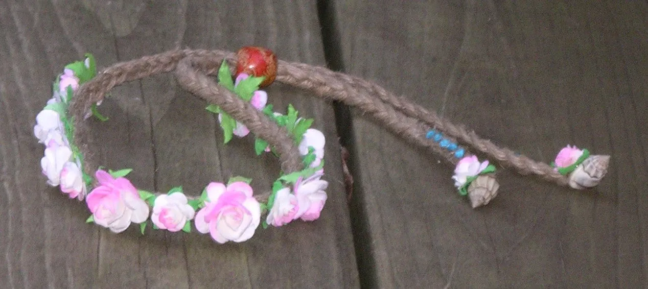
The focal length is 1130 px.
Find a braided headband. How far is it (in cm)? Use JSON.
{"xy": [268, 133], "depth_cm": 53.9}
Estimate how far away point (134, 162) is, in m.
0.530
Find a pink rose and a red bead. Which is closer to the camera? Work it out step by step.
Pink rose: pixel (229, 212), depth ≈ 50.4 cm
Red bead: pixel (257, 64), depth ≈ 55.9 cm
Compare the depths: 50.4 < 55.9
Answer: pink rose
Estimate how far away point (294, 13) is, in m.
0.607
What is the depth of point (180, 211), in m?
0.504
